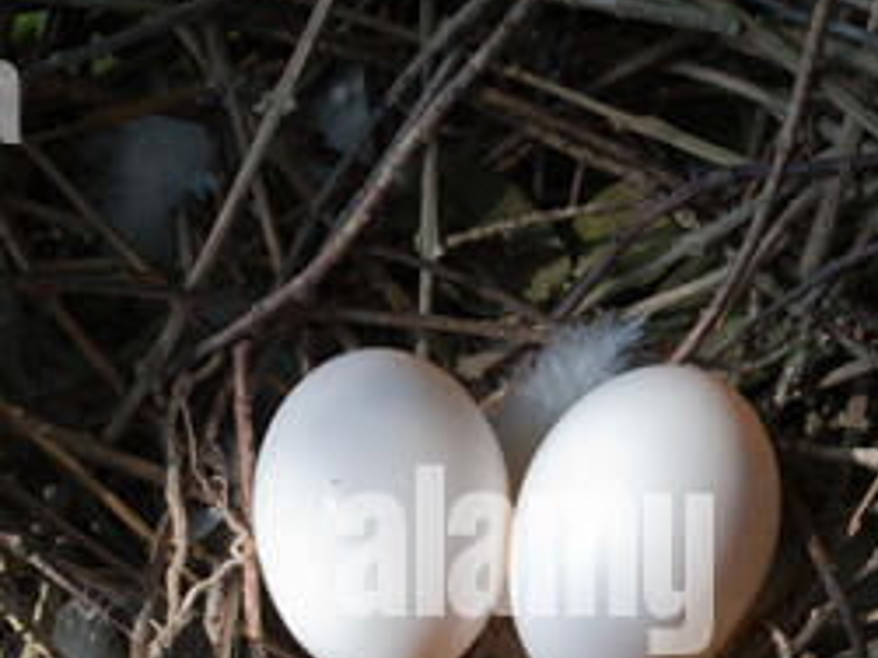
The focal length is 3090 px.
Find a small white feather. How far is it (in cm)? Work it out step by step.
Pixel: (561, 383)
Edges: (501, 442), (620, 320)
Span in pixels = sqrt((620 - 501)^2 + (442 - 320)^2) = 170 px
Physical span ≈ 2.1 cm
Depth = focal length * physical span / span in pixels = 3090 * 2.1 / 170 = 38.2 cm
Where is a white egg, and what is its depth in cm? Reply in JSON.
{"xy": [641, 533], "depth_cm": 35.8}
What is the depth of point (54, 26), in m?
0.409
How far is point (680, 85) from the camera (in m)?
0.404
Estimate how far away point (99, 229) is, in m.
0.404
